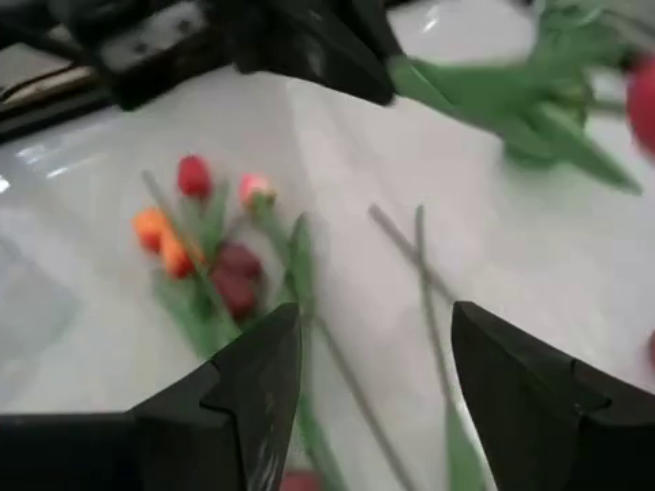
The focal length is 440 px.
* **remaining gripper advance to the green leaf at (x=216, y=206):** 0.328 metres
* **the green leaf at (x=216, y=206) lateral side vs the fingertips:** left
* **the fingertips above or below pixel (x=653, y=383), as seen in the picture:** above
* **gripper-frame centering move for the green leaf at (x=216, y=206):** 0.131 metres to the left, 0.060 metres down
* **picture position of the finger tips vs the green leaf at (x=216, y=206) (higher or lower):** lower
